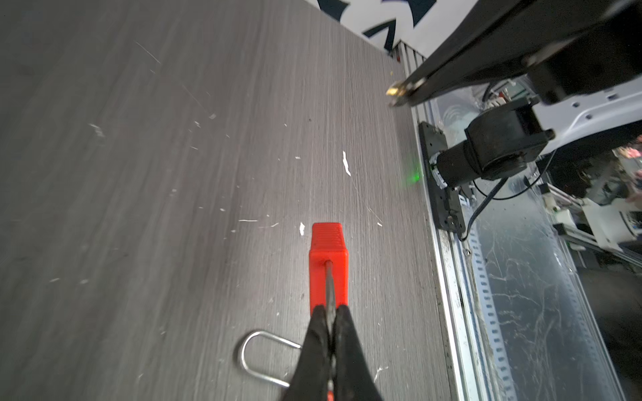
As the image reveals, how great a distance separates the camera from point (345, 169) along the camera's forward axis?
307 mm

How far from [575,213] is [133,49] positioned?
3.647ft

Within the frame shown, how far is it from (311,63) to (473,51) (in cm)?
28.2

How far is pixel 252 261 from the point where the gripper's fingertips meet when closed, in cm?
13.5

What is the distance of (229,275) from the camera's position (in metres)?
0.196

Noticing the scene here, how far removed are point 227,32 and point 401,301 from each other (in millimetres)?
384

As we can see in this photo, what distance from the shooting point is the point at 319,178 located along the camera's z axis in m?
0.280

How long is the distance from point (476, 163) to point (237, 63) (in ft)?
1.160

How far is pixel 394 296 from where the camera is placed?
280 mm

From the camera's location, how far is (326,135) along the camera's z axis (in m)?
0.310

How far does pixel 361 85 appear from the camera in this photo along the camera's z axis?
15.38 inches

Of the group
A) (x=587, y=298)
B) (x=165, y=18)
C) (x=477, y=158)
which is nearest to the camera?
(x=165, y=18)

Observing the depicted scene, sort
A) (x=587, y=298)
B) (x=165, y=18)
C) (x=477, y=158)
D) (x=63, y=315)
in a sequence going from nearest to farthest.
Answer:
1. (x=63, y=315)
2. (x=165, y=18)
3. (x=477, y=158)
4. (x=587, y=298)

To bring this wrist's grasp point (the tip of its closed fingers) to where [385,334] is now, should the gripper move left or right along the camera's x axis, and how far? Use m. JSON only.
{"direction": "right", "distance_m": 0.064}

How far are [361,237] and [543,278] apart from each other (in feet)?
1.579

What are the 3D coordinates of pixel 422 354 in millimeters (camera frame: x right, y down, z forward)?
(113, 185, 272)

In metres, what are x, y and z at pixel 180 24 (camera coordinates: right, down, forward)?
(-0.169, -0.177, 0.253)

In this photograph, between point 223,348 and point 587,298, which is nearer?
point 223,348

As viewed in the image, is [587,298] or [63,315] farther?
[587,298]

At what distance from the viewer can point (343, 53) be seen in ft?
1.295

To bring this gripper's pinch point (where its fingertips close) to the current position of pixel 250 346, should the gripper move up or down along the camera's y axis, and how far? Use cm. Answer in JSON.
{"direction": "down", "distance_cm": 7.0}

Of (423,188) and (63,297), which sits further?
(423,188)

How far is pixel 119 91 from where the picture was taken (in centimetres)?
20.0

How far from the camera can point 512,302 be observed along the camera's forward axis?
39.5 cm

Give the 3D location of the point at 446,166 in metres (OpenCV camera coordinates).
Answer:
(0.196, -0.039, 0.379)

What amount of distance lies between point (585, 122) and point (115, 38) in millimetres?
503

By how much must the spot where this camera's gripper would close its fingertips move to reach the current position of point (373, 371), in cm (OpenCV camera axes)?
(4.6, 12.5, 13.9)
